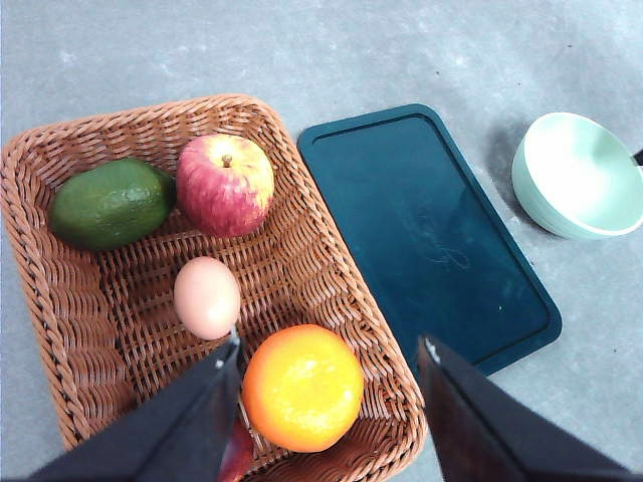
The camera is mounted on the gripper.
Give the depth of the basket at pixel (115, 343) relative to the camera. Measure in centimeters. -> roughly 31.5 cm
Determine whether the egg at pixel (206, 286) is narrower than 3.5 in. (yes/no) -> yes
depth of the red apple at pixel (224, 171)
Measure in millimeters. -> roughly 313 mm
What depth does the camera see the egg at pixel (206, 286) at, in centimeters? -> roughly 30.8 cm
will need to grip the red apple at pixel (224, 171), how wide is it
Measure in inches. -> roughly 2.6 in
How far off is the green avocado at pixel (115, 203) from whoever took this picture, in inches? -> roughly 12.0 in
